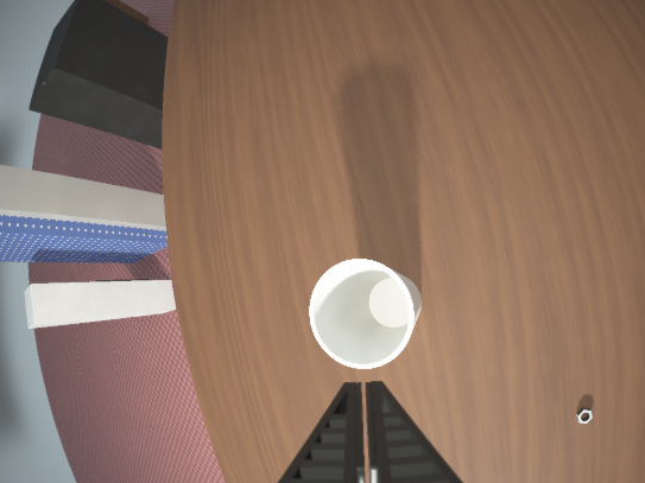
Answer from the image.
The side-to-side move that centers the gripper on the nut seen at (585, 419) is 20 centimeters right.
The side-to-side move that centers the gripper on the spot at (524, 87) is 15 centimeters right.
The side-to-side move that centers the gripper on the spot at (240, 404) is 14 centimeters left.
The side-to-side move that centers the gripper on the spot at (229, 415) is 16 centimeters left.
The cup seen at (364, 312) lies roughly 20 centimeters from the fingertips.
